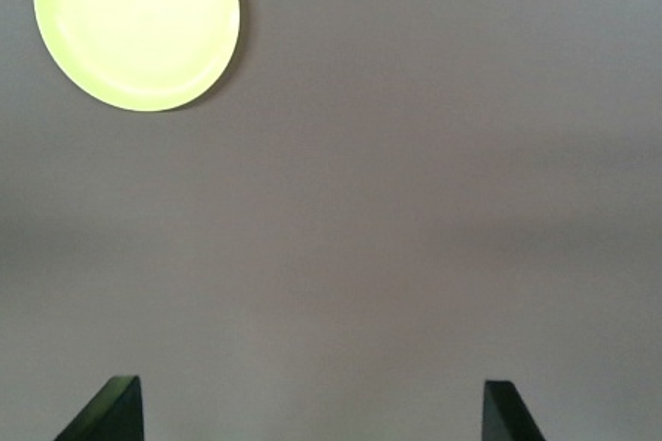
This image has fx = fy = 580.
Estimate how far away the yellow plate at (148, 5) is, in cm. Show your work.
Actual size: about 18.4 cm
Edge pixels: (35, 5), (238, 5)
Apparent size = 238 - 35 = 203 px
Depth = focal length * actual size / apparent size = 580 * 18.4 / 203 = 52.6 cm
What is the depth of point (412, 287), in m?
0.635
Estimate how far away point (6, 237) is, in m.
0.606
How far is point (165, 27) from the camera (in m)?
0.542
